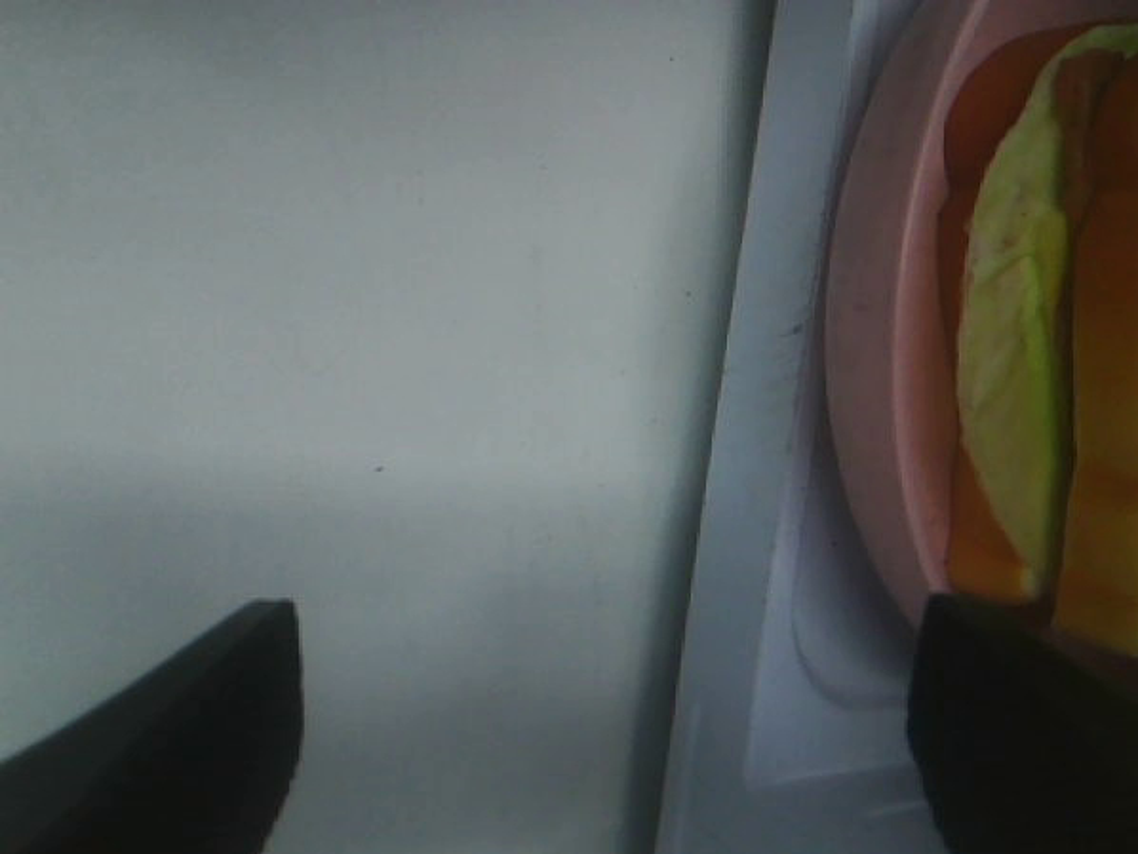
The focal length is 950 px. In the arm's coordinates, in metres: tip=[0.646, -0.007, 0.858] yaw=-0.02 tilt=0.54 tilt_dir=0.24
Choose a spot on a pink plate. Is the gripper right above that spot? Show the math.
Pink plate: at (885, 347)
Going straight down, the gripper lands at: (349, 458)
Error right in the picture ~ 0.098 m
Error up in the picture ~ 0.027 m
Picture right, in the arm's axes = (cos(yaw), sin(yaw)) = (cos(-0.02), sin(-0.02)) = (1.000, -0.020)
Picture up, in the arm's axes = (-sin(yaw), cos(yaw)) = (0.020, 1.000)
Move = error right * picture right + error up * picture up = 0.098 * (1.000, -0.020) + 0.027 * (0.020, 1.000) = (0.099, 0.025) m
Goal = tip + move = (0.646, -0.007) + (0.099, 0.025) = (0.745, 0.018) m
Length of the move = sqrt(0.099**2 + 0.025**2) = 0.102 m
Lined up (within 0.02 m)? 0.102 >= 0.02, so no
